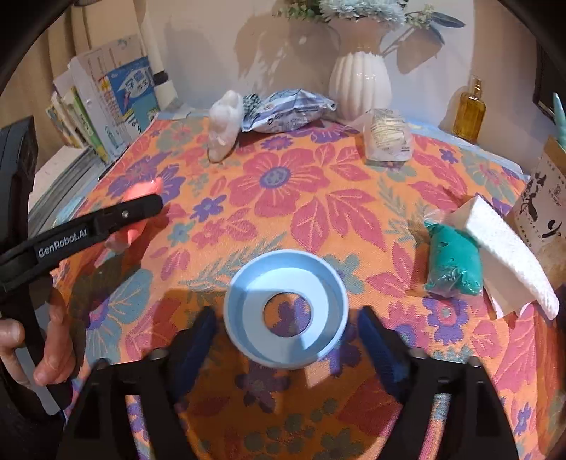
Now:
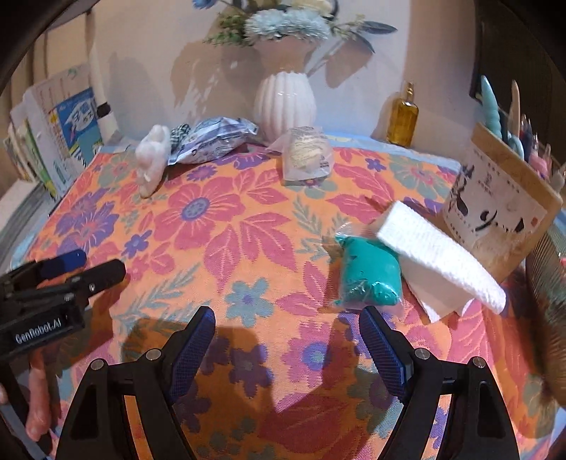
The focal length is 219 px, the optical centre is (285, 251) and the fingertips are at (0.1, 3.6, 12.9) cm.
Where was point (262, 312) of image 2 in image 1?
[354, 288]
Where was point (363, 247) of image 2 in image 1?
[453, 235]
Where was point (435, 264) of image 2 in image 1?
[511, 261]
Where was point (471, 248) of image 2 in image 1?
[536, 253]
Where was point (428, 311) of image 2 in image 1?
[496, 307]
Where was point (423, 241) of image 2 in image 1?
[501, 238]
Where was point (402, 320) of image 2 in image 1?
[474, 312]
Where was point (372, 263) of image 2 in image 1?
[462, 252]
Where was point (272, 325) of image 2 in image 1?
[363, 303]
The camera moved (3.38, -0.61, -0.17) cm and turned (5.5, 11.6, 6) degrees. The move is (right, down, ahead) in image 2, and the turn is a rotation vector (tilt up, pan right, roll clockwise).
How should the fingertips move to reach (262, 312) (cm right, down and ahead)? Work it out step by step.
Same point in image 1: (354, 288)
Lens distortion: small
Without the rotation = (354, 288) rotated by (-5.5, -11.6, -6) degrees = (313, 303)
Shift in x = 313 - 262 = 51 px
Pixels from centre = 313 - 285 = 28 px
Depth = (focal length · move right - pixels from centre · move ahead) / shift = (219 · 3.38 - 28 · (-0.17)) / 51 = (740.22 - (-4.76)) / 51 = 744.98 / 51 = 14.6 cm
Right of the camera = (x - centre x) · depth / focal length = (262 - 285) · 14.6 / 219 = -1.5 cm
Down from the camera = (y - centre y) · depth / focal length = (312 - 251) · 14.6 / 219 = 4.1 cm
From the fingertips = (right, down, depth) - fingertips = (-1.5, 4.1, 14.6) - (0.1, 3.6, 12.9) = (-1.6, 0.5, 1.7) cm
Is that point where the fingertips would close? maybe
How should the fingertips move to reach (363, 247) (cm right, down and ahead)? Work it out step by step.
Same point in image 1: (453, 235)
Lens distortion: too large to triangulate
Depth by eye ≈ 13.3 cm
Right of the camera ≈ 5.0 cm
Down from the camera ≈ -0.2 cm
From the fingertips = (right, down, depth) - fingertips = (5.0, -0.2, 13.3) - (0.1, 3.6, 12.9) = (4.9, -3.8, 0.4) cm
Is that point where the fingertips would close? no
